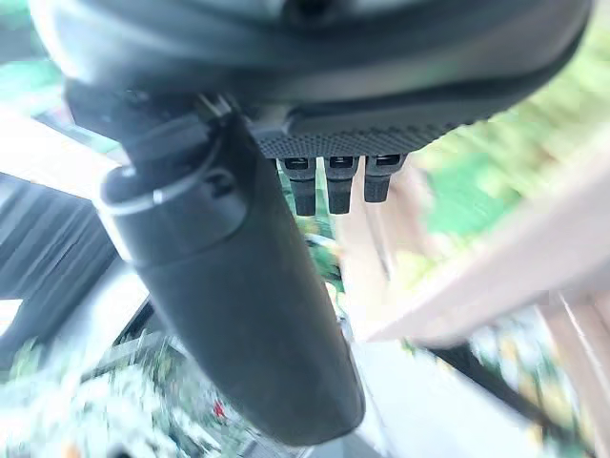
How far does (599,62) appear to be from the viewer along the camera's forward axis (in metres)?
0.20

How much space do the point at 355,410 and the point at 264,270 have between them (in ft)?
0.21

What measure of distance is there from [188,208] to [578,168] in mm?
140

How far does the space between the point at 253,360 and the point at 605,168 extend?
13.7cm

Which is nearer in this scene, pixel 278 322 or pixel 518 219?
pixel 278 322

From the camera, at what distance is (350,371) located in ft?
0.29

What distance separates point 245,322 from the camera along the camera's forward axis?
0.07m

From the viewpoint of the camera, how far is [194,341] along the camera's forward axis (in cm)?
6.6

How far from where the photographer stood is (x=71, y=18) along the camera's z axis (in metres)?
0.04

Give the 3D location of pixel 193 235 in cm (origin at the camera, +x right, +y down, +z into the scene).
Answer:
(-2.0, 0.0, 5.4)

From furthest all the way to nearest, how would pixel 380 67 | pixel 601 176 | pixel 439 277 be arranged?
1. pixel 439 277
2. pixel 601 176
3. pixel 380 67

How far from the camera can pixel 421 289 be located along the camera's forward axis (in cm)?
21.8

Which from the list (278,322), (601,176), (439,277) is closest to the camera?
(278,322)

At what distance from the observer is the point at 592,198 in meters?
0.12

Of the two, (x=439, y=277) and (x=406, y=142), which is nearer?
(x=406, y=142)

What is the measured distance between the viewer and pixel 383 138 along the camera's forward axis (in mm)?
74

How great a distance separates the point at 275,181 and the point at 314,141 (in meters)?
0.02

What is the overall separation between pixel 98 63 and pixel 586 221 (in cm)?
18.5

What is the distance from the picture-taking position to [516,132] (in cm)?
24.1

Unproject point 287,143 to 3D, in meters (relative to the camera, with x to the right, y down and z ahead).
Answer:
(-0.004, -0.024, 0.075)

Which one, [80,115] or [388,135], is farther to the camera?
[388,135]

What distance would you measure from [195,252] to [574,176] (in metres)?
0.14

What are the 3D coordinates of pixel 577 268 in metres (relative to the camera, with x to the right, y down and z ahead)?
(0.165, 0.020, 0.172)
